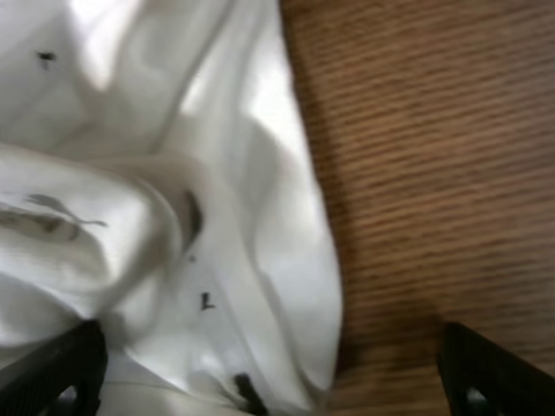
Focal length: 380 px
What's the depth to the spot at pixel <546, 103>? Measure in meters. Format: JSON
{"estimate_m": 0.083}
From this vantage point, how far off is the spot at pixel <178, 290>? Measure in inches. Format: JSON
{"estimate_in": 3.7}
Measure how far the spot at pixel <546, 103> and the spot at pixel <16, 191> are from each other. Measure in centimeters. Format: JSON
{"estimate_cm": 12.3}
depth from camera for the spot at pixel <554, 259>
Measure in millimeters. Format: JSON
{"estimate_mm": 90}
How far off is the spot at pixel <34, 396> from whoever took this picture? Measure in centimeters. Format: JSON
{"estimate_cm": 6.9}
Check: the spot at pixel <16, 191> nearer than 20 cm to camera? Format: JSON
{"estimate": true}
